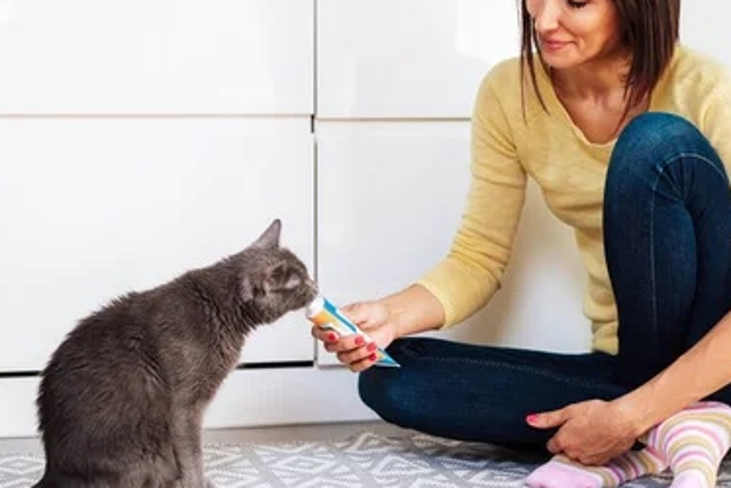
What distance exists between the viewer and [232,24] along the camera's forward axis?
2.53m

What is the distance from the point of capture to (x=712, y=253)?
6.80 ft

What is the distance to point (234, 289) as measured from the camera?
2045mm

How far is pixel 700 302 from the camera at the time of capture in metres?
2.10

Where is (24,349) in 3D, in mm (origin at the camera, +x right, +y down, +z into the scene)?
(-543, 169, 2515)

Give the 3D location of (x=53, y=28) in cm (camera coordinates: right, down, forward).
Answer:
(-49, -34, 247)

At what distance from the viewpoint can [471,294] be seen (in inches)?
90.7

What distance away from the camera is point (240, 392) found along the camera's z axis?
261 centimetres

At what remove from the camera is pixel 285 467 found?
2245 mm

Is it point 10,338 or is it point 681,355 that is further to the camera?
point 10,338

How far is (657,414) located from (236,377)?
817mm

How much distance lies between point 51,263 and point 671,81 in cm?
102

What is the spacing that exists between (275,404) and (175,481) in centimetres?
64

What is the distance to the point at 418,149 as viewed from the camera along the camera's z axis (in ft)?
8.54

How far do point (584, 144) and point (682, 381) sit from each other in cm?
40

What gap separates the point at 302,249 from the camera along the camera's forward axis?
258cm

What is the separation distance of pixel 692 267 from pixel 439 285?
0.39 m

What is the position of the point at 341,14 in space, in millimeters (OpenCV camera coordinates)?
(-38, -374, 2554)

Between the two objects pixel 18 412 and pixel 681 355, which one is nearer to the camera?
pixel 681 355

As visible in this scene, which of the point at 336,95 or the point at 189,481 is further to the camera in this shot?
the point at 336,95

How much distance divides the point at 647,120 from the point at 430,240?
67cm
